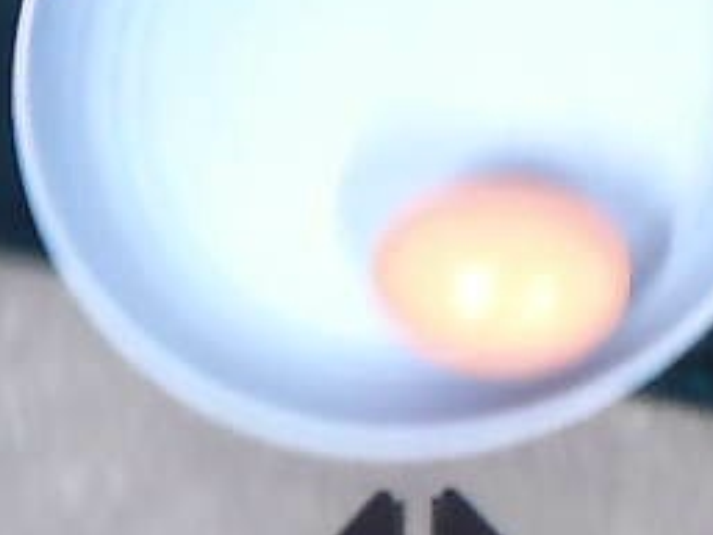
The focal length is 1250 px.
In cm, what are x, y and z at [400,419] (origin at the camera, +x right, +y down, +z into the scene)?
(1.0, 3.5, 28.7)

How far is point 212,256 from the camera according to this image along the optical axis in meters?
0.323

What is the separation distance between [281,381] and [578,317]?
7.5 centimetres

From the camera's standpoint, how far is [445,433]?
11.04 inches

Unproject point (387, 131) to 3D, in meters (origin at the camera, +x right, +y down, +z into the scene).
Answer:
(0.008, -0.035, 0.323)

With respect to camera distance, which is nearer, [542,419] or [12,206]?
[542,419]

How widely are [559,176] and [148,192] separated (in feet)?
0.347

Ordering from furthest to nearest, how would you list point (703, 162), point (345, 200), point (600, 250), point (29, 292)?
point (29, 292) > point (345, 200) > point (703, 162) > point (600, 250)

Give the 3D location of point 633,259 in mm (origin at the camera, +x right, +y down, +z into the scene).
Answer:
(67, -2, 298)

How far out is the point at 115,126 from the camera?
33.0 cm

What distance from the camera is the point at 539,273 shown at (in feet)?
0.883

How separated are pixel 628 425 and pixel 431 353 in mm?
54

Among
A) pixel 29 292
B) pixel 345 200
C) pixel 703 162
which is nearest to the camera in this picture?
pixel 703 162

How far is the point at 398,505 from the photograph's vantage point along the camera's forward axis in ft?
0.390

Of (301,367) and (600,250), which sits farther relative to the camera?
(301,367)

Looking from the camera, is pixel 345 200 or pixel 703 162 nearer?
pixel 703 162

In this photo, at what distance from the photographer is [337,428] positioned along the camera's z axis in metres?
0.286

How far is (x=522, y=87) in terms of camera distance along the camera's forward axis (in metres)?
0.317

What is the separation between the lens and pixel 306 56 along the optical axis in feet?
1.083

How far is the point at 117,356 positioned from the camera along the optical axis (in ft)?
1.102

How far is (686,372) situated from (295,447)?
0.099 meters

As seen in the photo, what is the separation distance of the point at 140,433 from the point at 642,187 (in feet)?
0.471

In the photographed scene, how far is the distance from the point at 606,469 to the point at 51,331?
150 millimetres
